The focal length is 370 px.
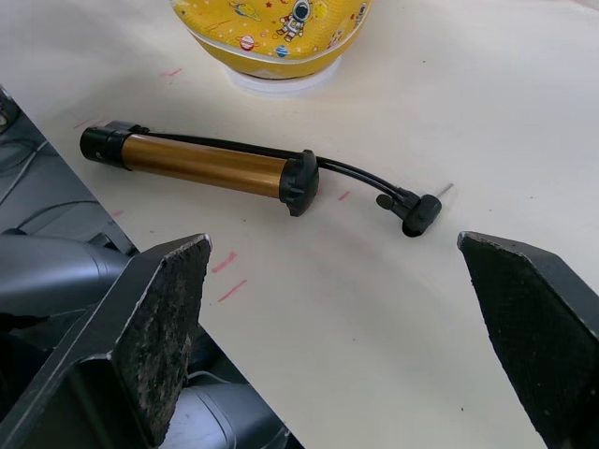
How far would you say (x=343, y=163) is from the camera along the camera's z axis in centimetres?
27.0

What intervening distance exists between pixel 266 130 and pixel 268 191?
0.083m

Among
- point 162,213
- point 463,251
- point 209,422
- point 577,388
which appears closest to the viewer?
point 577,388

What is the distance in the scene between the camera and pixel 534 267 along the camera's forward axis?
72 millimetres

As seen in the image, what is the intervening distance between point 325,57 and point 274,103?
59 millimetres

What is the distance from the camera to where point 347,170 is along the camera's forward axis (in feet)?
0.872

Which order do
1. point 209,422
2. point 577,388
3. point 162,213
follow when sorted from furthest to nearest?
point 209,422, point 162,213, point 577,388

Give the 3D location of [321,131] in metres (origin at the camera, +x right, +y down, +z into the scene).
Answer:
(0.019, -0.072, 0.302)

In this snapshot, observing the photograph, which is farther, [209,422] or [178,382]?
[209,422]

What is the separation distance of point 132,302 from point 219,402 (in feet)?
1.141

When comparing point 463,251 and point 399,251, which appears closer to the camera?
point 463,251

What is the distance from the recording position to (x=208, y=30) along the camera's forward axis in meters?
0.281

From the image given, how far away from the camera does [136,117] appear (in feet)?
1.065

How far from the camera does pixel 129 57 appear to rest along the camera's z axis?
0.376 m

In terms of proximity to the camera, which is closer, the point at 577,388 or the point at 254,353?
the point at 577,388

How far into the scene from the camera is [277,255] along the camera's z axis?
0.244 meters

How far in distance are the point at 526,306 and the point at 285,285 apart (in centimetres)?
17.0

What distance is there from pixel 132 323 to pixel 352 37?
29.7 centimetres

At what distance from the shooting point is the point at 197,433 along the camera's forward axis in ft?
1.050

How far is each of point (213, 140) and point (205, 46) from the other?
8.0 centimetres

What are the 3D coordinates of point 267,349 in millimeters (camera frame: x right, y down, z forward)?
(-18, 76, 214)

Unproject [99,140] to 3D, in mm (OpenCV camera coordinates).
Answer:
(-152, -61, 281)

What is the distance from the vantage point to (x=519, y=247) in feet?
0.267
